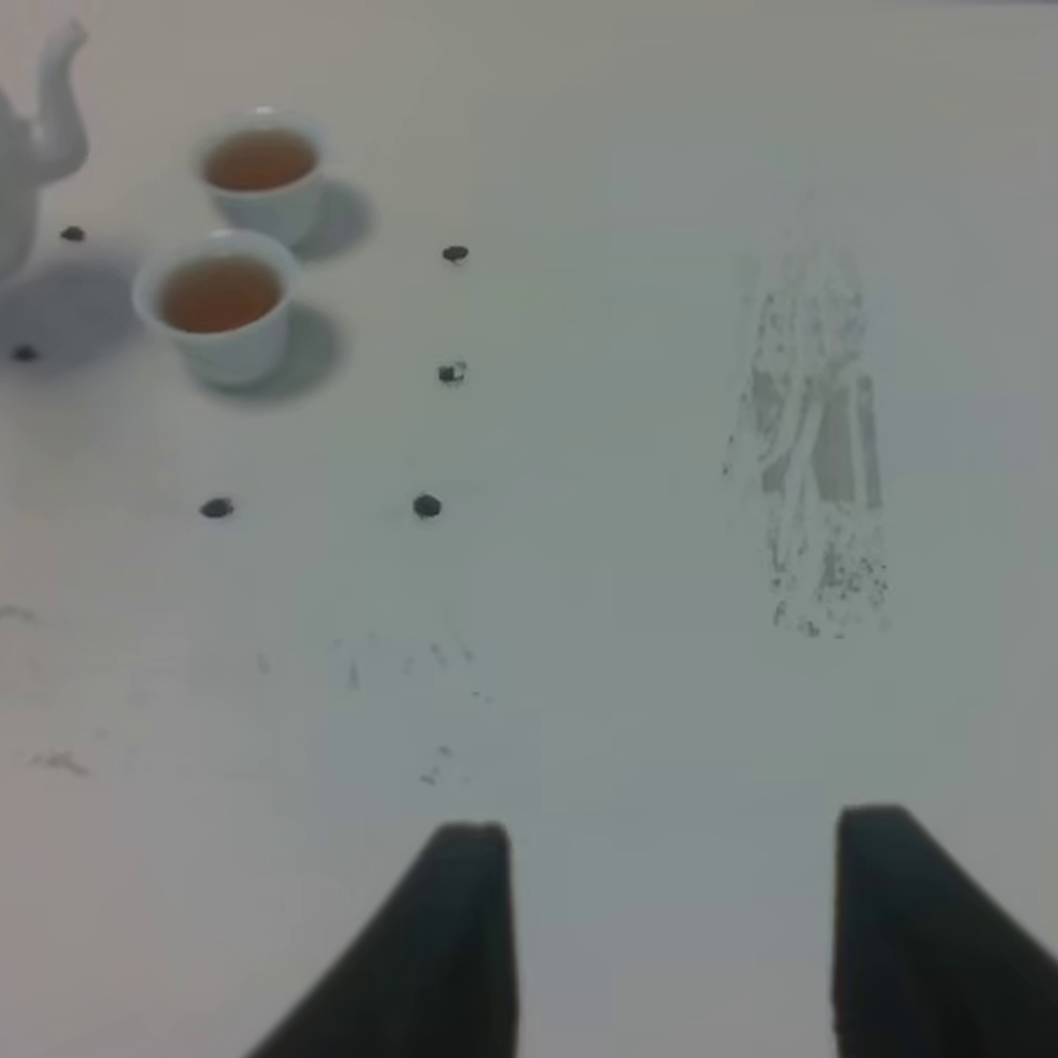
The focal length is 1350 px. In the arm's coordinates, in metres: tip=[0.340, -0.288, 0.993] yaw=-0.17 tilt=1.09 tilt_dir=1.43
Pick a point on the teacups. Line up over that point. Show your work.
Teacups: pixel (222, 296)
Going straight down, the gripper lands: below the image
Offset right in the image: about -0.147 m
Offset up in the image: about 0.342 m
Image right, in the arm's axes = (cos(yaw), sin(yaw)) = (cos(-0.17), sin(-0.17)) = (0.986, -0.169)
Image up, in the arm's axes = (-sin(yaw), cos(yaw)) = (0.169, 0.986)
Move = offset right * image right + offset up * image up = -0.147 * (0.986, -0.169) + 0.342 * (0.169, 0.986) = (-0.087, 0.362) m
Target = tip + move = (0.340, -0.288) + (-0.087, 0.362) = (0.253, 0.074) m
Length of the move = sqrt((-0.087)^2 + 0.362^2) = 0.372 m
Lined up before the move (within 0.02 m)? 0.372 >= 0.02, so no
